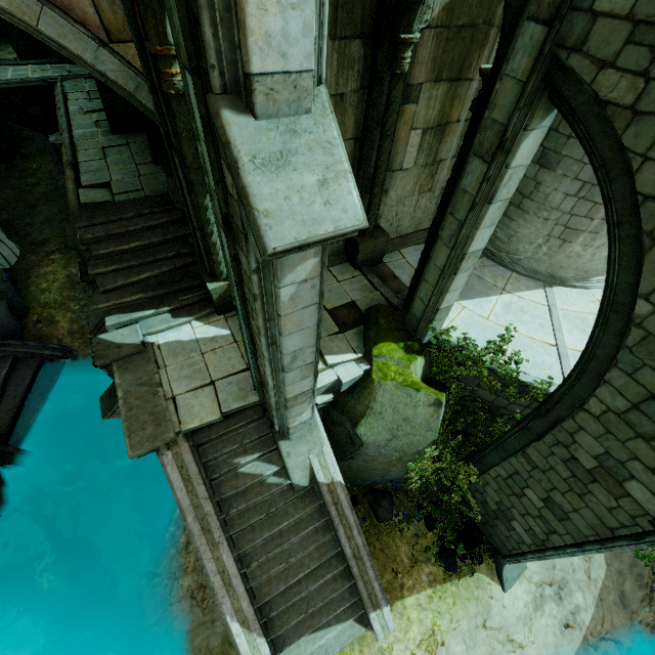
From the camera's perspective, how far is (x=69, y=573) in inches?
364

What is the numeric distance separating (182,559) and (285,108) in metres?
11.1

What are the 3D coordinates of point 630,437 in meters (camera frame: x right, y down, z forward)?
(4.12, 1.49, 4.44)

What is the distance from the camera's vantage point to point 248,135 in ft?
7.68

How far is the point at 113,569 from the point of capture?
9.23 meters

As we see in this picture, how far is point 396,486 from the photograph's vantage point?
29.8 feet

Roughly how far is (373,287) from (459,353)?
116 inches

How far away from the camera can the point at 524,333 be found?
8578 millimetres

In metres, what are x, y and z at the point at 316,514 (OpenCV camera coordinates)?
(-0.24, 4.15, 7.29)

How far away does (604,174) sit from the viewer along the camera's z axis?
3.76m

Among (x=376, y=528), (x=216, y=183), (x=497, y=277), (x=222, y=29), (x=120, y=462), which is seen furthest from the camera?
(x=120, y=462)

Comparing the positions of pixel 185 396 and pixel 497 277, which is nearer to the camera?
pixel 185 396

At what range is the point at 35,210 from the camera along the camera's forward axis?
17.1 meters

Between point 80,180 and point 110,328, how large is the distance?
17.7 ft

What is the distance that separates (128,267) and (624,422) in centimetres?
1007

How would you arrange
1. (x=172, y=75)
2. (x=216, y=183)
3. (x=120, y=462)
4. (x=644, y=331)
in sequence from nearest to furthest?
1. (x=216, y=183)
2. (x=644, y=331)
3. (x=172, y=75)
4. (x=120, y=462)

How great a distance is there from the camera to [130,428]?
629 cm

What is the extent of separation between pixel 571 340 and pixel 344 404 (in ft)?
20.2

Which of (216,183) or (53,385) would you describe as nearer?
(216,183)

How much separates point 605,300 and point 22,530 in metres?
15.3

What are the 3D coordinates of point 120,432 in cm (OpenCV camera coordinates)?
(-744, 376, 1175)

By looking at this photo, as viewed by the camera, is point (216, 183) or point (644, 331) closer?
point (216, 183)

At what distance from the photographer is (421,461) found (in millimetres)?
8078
